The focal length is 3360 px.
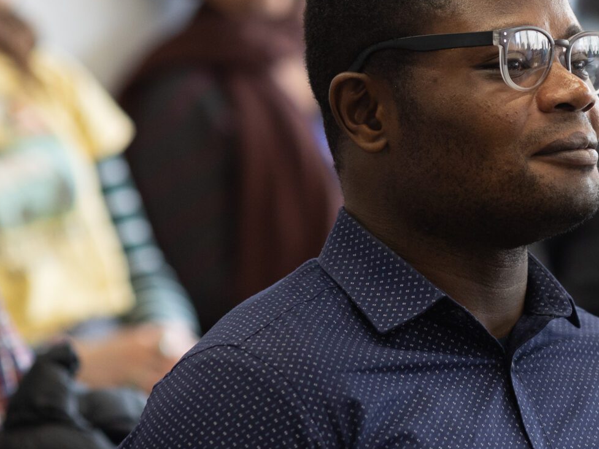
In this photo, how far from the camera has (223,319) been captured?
106 inches

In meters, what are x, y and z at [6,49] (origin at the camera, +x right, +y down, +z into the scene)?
(-0.56, -0.33, 6.44)

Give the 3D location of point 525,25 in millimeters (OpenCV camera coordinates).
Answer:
(181, -160, 2693)

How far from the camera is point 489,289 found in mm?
2830

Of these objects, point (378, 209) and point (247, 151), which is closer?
point (378, 209)

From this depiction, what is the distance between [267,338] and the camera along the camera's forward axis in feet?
8.55

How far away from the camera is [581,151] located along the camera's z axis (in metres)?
2.73

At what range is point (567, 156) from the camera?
271cm

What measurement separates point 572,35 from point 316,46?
24 centimetres

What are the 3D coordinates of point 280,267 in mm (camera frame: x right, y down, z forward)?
(-39, 89, 7024)

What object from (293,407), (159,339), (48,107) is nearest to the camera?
(293,407)

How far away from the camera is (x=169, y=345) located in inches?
215

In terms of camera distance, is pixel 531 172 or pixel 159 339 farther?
pixel 159 339

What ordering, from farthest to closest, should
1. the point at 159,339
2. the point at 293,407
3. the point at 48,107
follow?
the point at 48,107
the point at 159,339
the point at 293,407

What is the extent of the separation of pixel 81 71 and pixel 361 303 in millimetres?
4128

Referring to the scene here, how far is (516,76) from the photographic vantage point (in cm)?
267

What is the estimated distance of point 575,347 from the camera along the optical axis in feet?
9.67

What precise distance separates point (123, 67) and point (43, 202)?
1223mm

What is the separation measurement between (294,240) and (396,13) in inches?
170

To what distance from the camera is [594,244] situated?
5499mm

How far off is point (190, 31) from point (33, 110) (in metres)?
1.02

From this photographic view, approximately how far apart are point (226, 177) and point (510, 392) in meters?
4.37

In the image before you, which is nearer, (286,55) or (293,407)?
(293,407)
